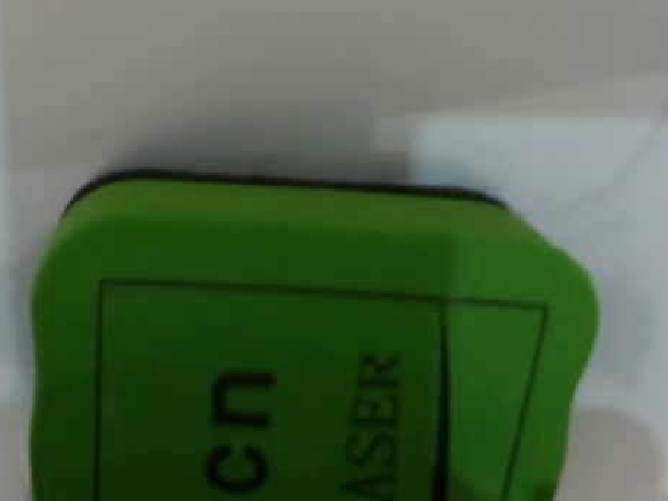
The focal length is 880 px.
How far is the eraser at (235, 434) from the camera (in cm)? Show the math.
Physical size ≈ 5.4 cm
Endpoints: (32, 432), (566, 438)
Apparent size = √((566 - 32)² + (438 - 432)²) = 534 px
Distance = focal length · physical size / apparent size = 880 · 5.4 / 534 = 8.9 cm
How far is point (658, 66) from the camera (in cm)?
9.5
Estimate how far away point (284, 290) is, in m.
0.08
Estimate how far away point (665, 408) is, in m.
0.12
